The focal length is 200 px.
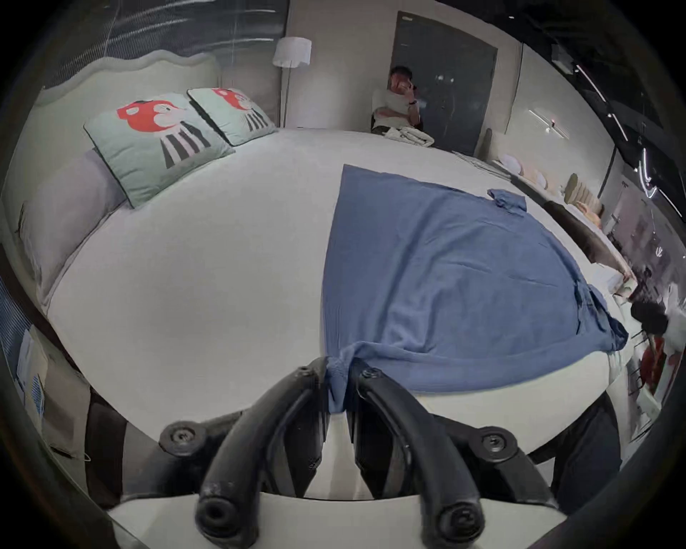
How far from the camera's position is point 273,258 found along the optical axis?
0.216 m

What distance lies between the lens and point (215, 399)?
113 millimetres

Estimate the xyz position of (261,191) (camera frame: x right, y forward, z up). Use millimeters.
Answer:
(-150, 333, 153)

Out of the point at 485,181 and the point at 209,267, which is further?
the point at 485,181

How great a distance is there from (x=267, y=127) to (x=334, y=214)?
3.089 feet

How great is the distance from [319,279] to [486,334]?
0.606ft

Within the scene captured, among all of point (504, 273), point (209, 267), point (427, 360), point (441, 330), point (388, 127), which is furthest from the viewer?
point (388, 127)

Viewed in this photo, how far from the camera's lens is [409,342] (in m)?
0.161

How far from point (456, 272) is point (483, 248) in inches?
4.08

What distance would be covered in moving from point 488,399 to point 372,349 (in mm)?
123

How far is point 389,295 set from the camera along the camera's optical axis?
193mm

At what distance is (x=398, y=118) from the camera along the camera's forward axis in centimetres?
133.7

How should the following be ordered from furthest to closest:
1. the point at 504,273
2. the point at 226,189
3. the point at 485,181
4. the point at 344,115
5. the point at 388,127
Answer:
the point at 344,115
the point at 388,127
the point at 485,181
the point at 226,189
the point at 504,273

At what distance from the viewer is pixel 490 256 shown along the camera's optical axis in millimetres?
261

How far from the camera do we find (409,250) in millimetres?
243

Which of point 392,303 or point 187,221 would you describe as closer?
point 392,303

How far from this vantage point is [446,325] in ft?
0.580

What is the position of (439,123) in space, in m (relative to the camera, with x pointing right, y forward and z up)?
(1.317, 2.080, 2.073)

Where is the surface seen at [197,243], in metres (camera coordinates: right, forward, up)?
(-0.195, 0.223, 0.040)

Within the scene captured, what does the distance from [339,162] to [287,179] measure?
0.184 m

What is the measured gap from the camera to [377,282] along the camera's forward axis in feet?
0.666

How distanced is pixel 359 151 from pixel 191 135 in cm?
55.3

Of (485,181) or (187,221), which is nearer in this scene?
(187,221)
